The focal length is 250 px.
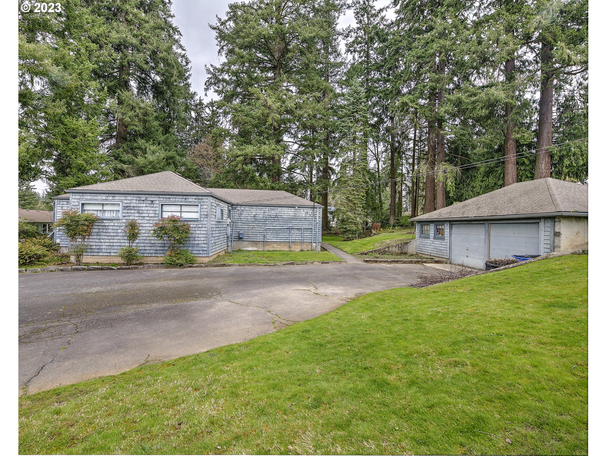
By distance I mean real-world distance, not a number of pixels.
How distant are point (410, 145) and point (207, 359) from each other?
31.6 m

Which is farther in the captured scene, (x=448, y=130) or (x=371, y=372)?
(x=448, y=130)

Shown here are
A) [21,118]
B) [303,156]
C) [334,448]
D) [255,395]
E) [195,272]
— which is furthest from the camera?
[303,156]

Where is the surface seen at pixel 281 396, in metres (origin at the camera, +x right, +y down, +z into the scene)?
(-0.25, 1.92, 2.84)

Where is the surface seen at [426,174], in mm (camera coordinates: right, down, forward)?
(9747, -4233, 19703)

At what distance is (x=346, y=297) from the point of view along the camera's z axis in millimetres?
7430

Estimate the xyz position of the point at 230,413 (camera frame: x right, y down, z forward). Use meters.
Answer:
(-0.76, 1.93, 2.60)

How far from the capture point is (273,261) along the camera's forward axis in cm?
1373

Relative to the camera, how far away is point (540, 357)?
3.09 metres

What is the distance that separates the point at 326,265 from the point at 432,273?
16.6ft

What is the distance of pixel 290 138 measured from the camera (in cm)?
2834

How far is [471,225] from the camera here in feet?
42.7

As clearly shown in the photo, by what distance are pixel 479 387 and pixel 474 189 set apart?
24068mm

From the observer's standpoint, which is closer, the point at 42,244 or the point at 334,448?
the point at 334,448

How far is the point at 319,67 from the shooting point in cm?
2948

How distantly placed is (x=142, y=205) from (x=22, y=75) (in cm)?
1140

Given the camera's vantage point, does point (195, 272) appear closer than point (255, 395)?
No

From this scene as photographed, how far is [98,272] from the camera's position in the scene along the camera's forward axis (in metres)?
10.9

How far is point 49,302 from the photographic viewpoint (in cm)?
672

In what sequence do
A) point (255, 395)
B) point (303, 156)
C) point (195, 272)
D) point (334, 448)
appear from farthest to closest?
1. point (303, 156)
2. point (195, 272)
3. point (255, 395)
4. point (334, 448)

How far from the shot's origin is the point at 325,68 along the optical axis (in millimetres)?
29938

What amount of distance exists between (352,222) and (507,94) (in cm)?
1463

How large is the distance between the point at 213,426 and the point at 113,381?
1901 millimetres
